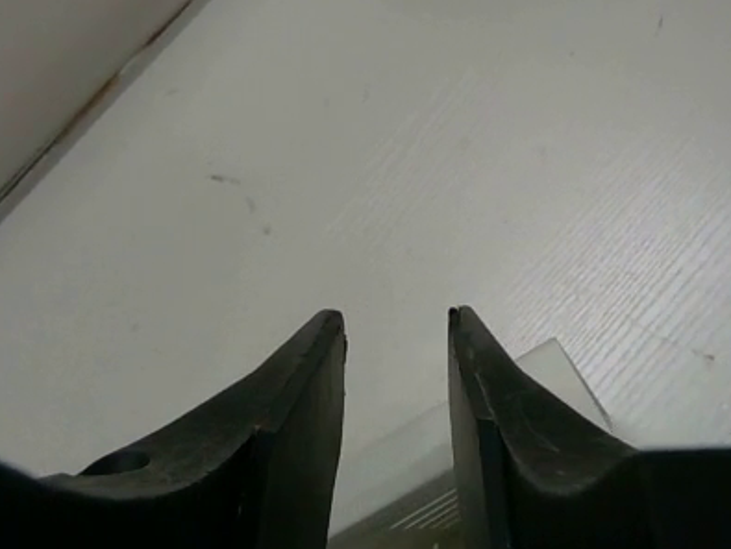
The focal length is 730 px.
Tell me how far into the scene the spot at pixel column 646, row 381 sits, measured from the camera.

About 11.9 inches

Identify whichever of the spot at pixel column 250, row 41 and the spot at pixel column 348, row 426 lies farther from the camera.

The spot at pixel column 250, row 41

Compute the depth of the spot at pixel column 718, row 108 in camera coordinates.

About 12.9 inches

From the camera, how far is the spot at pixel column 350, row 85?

About 16.5 inches

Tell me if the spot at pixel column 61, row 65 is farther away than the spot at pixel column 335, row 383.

Yes

